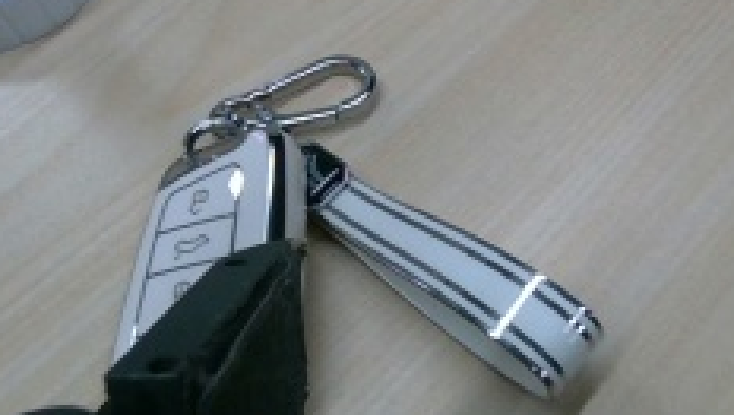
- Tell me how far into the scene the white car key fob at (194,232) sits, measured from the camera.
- 15.6 cm
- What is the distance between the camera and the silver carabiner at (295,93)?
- 19.9 cm
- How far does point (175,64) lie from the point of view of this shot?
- 21.1 cm
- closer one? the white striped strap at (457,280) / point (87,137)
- the white striped strap at (457,280)
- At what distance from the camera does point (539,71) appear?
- 18.8 cm
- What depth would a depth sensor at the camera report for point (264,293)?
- 8.8 cm
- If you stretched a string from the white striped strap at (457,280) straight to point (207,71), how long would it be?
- 10.8 cm
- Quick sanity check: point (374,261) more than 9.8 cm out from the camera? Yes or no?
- yes
